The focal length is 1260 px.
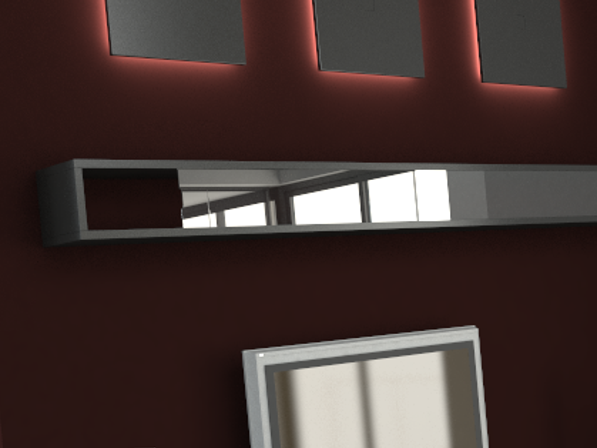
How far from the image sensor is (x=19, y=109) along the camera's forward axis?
5026 mm

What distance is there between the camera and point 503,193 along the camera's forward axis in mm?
6287

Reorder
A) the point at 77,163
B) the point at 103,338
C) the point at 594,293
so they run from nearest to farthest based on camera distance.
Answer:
the point at 77,163 < the point at 103,338 < the point at 594,293

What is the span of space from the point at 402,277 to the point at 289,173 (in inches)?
41.1

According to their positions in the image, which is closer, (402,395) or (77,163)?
(77,163)

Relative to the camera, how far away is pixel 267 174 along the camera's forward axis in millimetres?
5378

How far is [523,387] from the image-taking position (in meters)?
6.68

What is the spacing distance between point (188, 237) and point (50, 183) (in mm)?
597

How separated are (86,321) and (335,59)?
5.92ft

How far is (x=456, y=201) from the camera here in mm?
6069

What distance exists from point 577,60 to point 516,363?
181 cm

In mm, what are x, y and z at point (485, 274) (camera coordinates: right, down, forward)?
(976, 265, 6583)

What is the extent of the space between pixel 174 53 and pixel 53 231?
1.00 meters

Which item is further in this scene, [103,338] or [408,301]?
[408,301]

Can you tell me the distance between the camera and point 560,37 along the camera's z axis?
7.09 metres

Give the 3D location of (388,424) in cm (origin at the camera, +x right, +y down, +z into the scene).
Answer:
(42, 92, 578)

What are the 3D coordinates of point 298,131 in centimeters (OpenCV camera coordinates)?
(0, -42, 590)

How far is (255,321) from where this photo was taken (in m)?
5.62

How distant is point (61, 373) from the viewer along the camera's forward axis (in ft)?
16.4

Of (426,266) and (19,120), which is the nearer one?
(19,120)

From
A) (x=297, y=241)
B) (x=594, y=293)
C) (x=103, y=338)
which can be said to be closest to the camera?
(x=103, y=338)

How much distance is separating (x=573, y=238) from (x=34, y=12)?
11.0 ft

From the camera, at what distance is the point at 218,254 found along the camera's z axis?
5534mm
